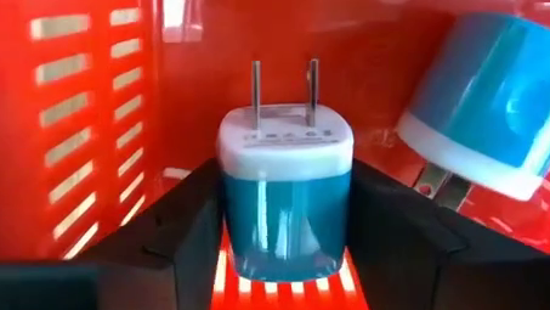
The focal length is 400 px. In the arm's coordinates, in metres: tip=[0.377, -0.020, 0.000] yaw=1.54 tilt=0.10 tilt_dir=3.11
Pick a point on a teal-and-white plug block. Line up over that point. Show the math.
Teal-and-white plug block: at (285, 206)
Going straight down, the gripper lands at: (288, 178)
Gap right in the picture ≈ -0.003 m
Gap up in the picture ≈ 0.002 m
Picture right, in the arm's axes = (cos(yaw), sin(yaw)) = (cos(1.54), sin(1.54)) = (0.031, 1.000)
Picture up, in the arm's axes = (-sin(yaw), cos(yaw)) = (-1.000, 0.031)
Move = gap right · picture right + gap up · picture up = -0.003 · (0.031, 1.000) + 0.002 · (-1.000, 0.031) = (-0.002, -0.003) m
New position = tip + move = (0.377, -0.020) + (-0.002, -0.003) = (0.375, -0.023) m
Length of the move = √((-0.002)² + (-0.003)²) = 0.004 m
Lined up before the move (within 0.02 m)? 0.004 < 0.02, so yes
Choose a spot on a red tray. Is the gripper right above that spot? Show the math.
Red tray: at (46, 78)
Going straight down, the gripper lands at: (288, 178)
Gap right in the picture ≈ -0.045 m
Gap up in the picture ≈ 0.034 m
Picture right, in the arm's axes = (cos(yaw), sin(yaw)) = (cos(1.54), sin(1.54)) = (0.031, 1.000)
Picture up, in the arm's axes = (-sin(yaw), cos(yaw)) = (-1.000, 0.031)
Move = gap right · picture right + gap up · picture up = -0.045 · (0.031, 1.000) + 0.034 · (-1.000, 0.031) = (-0.035, -0.044) m
New position = tip + move = (0.377, -0.020) + (-0.035, -0.044) = (0.342, -0.064) m
Length of the move = √((-0.035)² + (-0.044)²) = 0.056 m
Lined up (within 0.02 m)? 0.056 ≥ 0.02, so no
